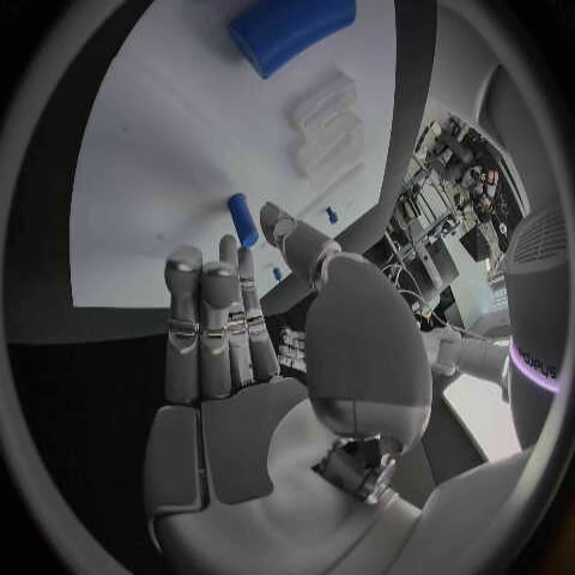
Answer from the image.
| depth of the surface at (x=345, y=113) | 4.5 in |
| estimated depth of the surface at (x=376, y=195) | 11.2 in |
| range to the surface at (x=280, y=266) | 13.1 in |
